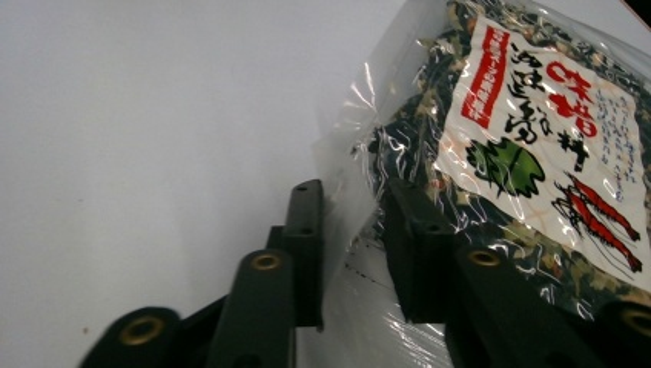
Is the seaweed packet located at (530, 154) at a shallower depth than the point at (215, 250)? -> no
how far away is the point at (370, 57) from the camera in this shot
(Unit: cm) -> 16.5 centimeters
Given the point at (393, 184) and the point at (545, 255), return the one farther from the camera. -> the point at (545, 255)
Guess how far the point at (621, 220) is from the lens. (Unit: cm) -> 13.9 centimeters
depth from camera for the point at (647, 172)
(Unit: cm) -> 15.9 centimeters
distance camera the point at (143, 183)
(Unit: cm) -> 10.9 centimeters
